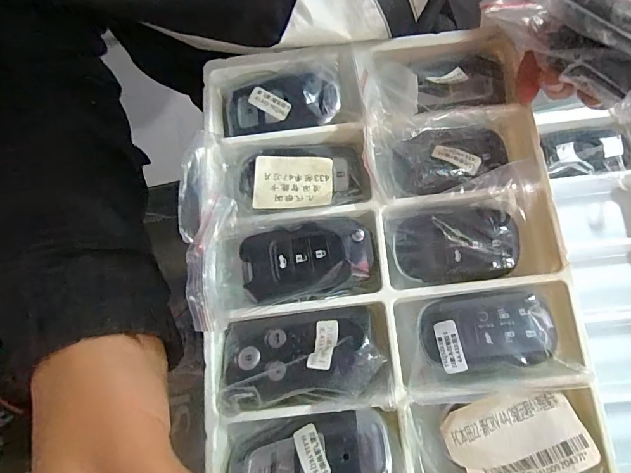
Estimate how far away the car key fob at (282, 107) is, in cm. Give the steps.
Opposite edges: (223, 110), (340, 95)
Real size ≈ 6.5 cm
Size in the image = √((340 - 223)² + (110 - 95)²) = 118 px
Focal length ≈ 400 px
Distance from the camera = focal length × real size / size in the image = 400 × 6.5 / 118 = 22.0 cm
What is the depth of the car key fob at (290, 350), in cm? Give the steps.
Opposite edges: (223, 360), (372, 345)
Real size ≈ 6.8 cm
Size in the image = √((372 - 223)² + (360 - 345)²) = 150 px
Distance from the camera = focal length × real size / size in the image = 400 × 6.8 / 150 = 18.1 cm
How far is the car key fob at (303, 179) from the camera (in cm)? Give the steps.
Opposite edges: (238, 183), (366, 174)
Real size ≈ 6.7 cm
Size in the image = √((366 - 238)² + (183 - 174)²) = 128 px
Distance from the camera = focal length × real size / size in the image = 400 × 6.7 / 128 = 20.9 cm
